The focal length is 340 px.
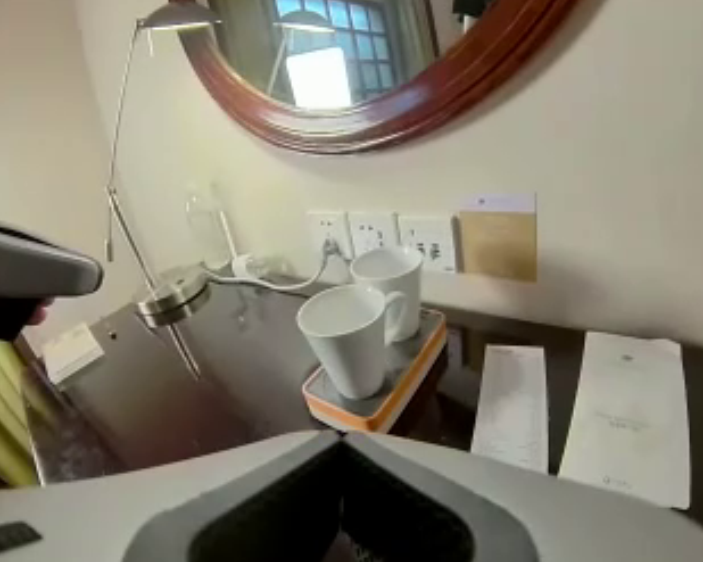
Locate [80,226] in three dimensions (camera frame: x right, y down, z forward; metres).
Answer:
(-1.026, -0.193, 1.080)

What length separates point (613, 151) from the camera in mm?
296

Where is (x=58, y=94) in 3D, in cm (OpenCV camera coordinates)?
(-107.9, -66.8, 90.8)

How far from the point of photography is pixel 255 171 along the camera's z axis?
2.153ft

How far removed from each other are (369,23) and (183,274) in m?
0.672

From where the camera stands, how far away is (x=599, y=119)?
0.289 metres

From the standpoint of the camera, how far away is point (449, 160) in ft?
1.363

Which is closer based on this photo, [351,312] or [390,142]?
[351,312]

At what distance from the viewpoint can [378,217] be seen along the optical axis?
52.2 cm

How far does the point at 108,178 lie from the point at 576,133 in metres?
1.464

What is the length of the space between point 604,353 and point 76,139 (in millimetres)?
1596

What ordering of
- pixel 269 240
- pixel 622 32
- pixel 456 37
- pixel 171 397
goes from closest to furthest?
pixel 622 32
pixel 456 37
pixel 171 397
pixel 269 240

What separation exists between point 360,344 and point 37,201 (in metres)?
1.343

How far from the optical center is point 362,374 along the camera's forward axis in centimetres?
31.9

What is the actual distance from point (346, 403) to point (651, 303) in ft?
1.227

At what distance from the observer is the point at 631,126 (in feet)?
0.894

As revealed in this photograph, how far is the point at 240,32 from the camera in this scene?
50.0cm

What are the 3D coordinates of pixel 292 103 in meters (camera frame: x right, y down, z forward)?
(-0.095, -0.287, 0.505)

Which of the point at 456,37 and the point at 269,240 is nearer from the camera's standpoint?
the point at 456,37

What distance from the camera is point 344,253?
601mm

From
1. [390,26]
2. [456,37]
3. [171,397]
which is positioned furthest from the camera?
[171,397]

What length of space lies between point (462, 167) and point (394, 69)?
15.2 cm

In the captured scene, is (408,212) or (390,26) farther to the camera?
(408,212)
